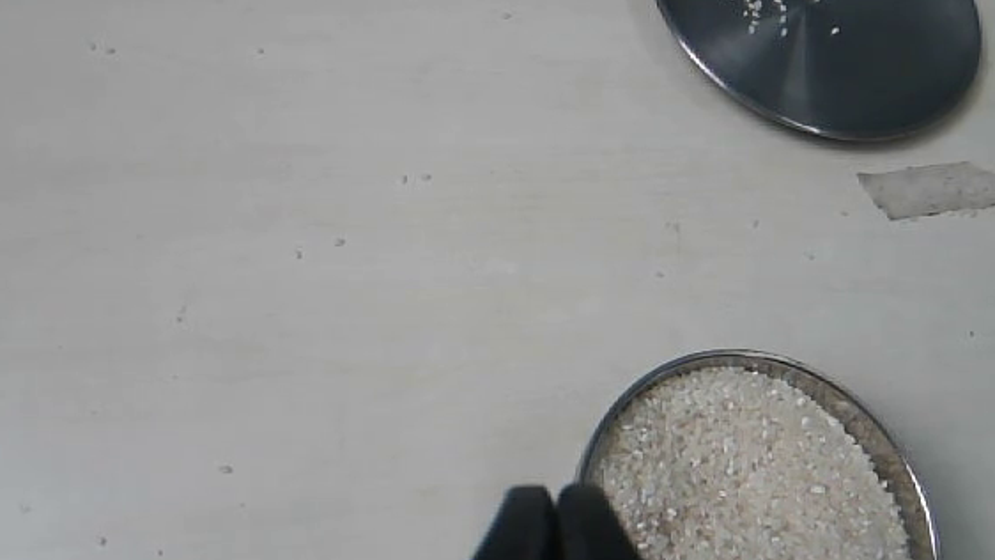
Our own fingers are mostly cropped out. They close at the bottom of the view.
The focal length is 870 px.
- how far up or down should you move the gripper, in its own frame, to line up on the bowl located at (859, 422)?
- down: 91 mm
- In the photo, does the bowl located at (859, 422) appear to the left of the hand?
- no
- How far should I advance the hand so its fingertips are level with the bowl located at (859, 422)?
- about 215 mm
